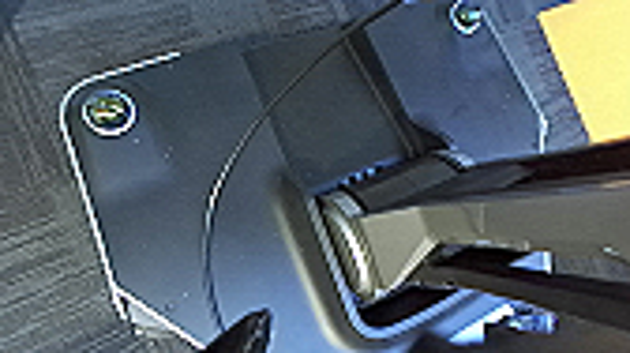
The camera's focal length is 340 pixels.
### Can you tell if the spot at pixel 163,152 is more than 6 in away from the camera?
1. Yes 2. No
1.

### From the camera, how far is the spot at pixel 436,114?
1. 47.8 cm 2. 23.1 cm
1.

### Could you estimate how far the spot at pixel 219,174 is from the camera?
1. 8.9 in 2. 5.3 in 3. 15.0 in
3.

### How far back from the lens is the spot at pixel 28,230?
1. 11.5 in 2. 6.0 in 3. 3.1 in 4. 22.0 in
4.

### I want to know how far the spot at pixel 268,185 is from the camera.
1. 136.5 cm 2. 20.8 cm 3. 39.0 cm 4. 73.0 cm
3.

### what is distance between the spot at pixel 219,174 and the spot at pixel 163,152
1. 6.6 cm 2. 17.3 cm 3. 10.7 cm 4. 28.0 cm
1.

